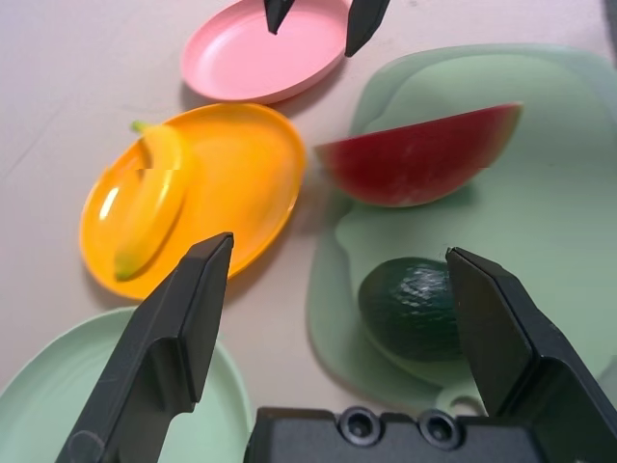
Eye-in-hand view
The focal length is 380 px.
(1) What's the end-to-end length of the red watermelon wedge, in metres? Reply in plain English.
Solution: I make the red watermelon wedge about 0.106 meters.
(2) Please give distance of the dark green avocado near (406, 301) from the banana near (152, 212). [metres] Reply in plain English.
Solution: My estimate is 0.228 meters.
